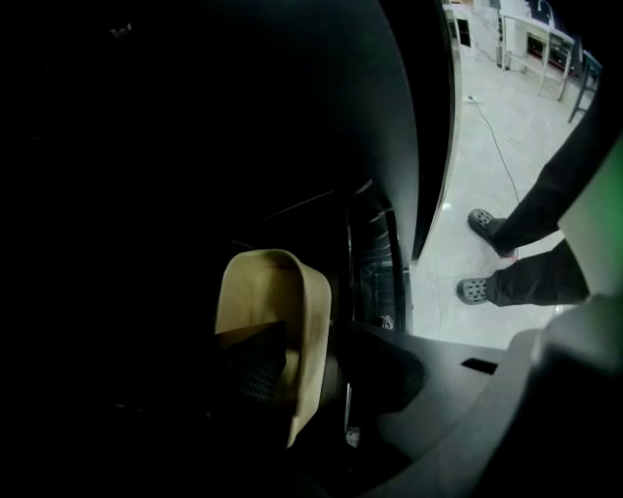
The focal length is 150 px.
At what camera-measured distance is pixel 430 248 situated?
0.651m

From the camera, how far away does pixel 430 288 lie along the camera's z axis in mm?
610

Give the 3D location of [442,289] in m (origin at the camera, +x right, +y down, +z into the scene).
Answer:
(0.649, 0.203, 0.579)

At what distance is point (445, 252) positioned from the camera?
607 millimetres

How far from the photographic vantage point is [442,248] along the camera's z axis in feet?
2.030

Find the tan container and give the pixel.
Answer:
(273,294)

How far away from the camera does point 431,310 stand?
0.582 m

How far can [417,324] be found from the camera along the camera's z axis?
0.599m

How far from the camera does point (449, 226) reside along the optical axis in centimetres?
61.6

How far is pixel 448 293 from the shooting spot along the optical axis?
0.559 metres
